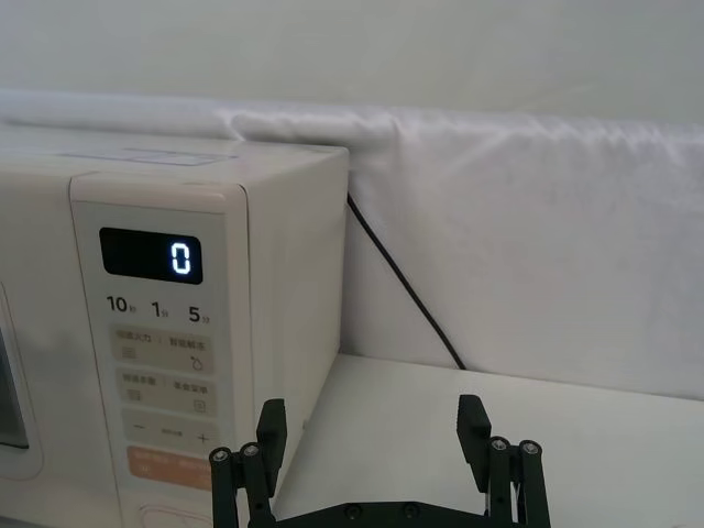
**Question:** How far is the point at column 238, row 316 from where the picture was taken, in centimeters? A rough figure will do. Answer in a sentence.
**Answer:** The camera is separated from the point at column 238, row 316 by 22cm.

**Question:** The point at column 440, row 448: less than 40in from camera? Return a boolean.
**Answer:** true

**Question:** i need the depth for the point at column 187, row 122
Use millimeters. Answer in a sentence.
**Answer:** The z-distance from the camera to the point at column 187, row 122 is 487mm.

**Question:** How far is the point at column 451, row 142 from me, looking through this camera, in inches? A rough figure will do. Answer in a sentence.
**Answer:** The distance from the camera to the point at column 451, row 142 is 18in.

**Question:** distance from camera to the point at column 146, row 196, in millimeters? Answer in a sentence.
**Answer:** Seen from the camera, the point at column 146, row 196 lies at a depth of 198mm.

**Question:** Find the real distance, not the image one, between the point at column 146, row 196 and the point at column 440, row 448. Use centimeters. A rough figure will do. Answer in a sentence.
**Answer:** A straight line from the point at column 146, row 196 to the point at column 440, row 448 would be 34cm long.

